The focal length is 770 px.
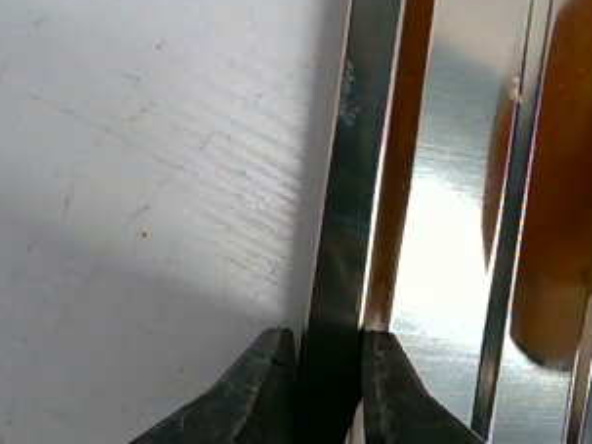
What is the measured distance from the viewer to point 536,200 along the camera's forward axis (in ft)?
0.512

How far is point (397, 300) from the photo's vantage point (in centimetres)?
15.2

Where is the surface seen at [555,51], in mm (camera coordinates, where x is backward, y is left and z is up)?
(-154, -53, 35)

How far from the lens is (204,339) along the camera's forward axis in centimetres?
14.6

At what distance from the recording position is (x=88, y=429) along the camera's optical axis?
14.4cm

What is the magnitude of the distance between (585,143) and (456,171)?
0.096ft

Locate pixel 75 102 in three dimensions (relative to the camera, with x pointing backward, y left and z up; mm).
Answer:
(-139, 38, 21)

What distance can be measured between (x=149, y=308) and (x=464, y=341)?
6.3cm

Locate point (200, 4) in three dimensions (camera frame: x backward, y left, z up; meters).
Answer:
(-0.141, 0.017, 0.039)

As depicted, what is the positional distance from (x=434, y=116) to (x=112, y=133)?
0.200 feet

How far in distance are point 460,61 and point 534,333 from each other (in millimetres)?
58

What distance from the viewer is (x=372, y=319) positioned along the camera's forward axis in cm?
15.1

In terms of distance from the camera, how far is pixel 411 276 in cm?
15.2

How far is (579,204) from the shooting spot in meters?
0.157

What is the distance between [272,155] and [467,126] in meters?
0.040

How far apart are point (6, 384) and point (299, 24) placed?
0.084 meters

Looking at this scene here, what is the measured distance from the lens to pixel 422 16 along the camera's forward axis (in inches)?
5.85

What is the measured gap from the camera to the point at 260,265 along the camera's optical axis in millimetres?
146
